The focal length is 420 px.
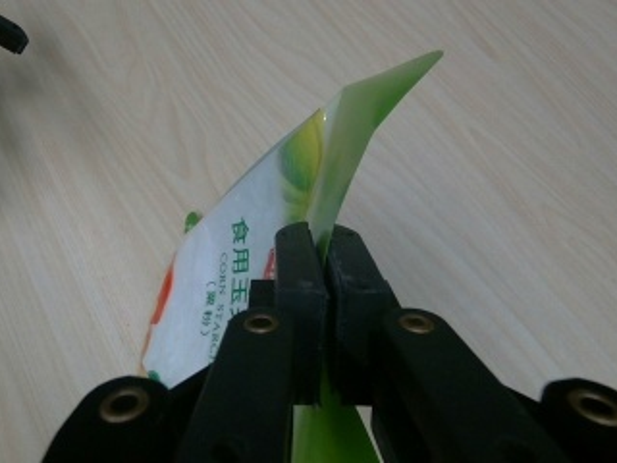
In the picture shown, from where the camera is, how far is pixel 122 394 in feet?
0.191

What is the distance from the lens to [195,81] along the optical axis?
32.8 cm

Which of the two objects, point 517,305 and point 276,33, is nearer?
point 517,305

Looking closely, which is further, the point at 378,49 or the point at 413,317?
the point at 378,49

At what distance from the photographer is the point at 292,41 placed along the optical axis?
33.9 cm

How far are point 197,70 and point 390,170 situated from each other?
17.3cm

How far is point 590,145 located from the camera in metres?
0.308

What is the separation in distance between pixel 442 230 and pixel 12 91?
1.182 ft

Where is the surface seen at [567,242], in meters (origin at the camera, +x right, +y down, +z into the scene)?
(0.169, 0.007, 0.287)

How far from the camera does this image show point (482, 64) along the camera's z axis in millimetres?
330

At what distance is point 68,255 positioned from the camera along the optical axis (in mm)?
288

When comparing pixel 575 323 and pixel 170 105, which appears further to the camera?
pixel 170 105

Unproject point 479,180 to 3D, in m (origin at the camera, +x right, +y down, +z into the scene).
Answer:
(0.118, -0.036, 0.300)

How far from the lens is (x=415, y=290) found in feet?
0.908

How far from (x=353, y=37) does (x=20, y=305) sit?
1.054 ft

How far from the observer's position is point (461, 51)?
1.095 feet

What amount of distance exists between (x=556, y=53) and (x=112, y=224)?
0.357m
